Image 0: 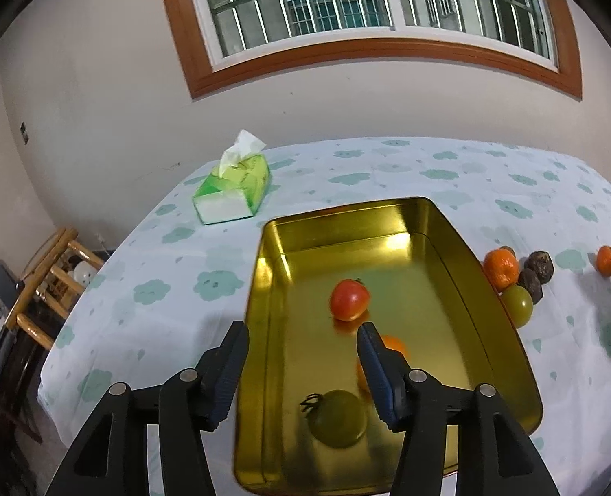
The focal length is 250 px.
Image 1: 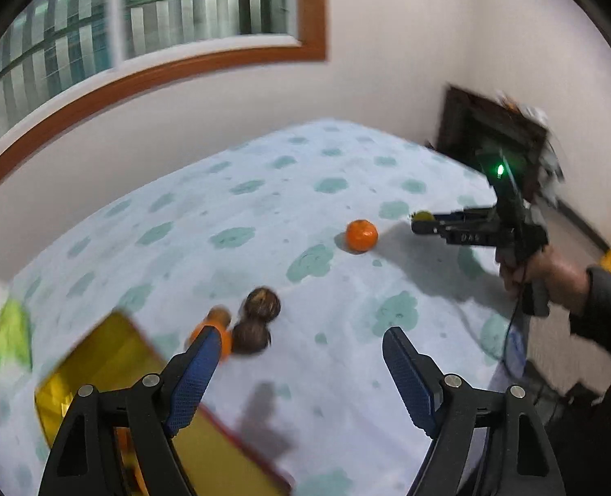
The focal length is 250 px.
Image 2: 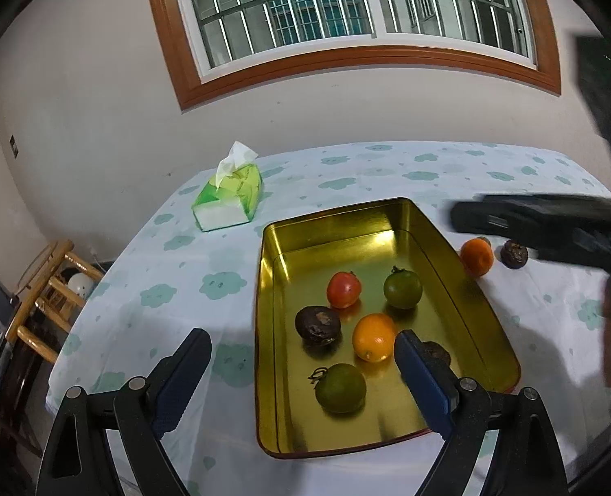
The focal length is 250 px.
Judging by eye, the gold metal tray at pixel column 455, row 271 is 7.7 in from the camera.
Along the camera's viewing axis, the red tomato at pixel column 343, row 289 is 8.7 in out.
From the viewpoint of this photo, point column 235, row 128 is 31.9 in away.
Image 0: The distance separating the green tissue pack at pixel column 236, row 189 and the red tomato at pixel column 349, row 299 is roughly 9.3 in.
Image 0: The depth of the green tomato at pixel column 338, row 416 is 4.6 in.
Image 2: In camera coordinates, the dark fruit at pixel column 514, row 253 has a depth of 8.3 in.
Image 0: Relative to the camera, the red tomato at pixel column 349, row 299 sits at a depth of 7.5 in.
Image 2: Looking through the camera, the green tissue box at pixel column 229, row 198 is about 14.6 in away.
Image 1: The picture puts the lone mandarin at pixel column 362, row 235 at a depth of 11.9 in.
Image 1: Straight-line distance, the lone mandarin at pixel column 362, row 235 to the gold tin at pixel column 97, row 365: 13.8 in.
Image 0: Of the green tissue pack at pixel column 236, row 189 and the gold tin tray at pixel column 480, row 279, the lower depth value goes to the gold tin tray.
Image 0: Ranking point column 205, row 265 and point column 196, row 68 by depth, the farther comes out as point column 196, row 68.
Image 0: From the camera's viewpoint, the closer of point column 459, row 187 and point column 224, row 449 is point column 224, row 449.
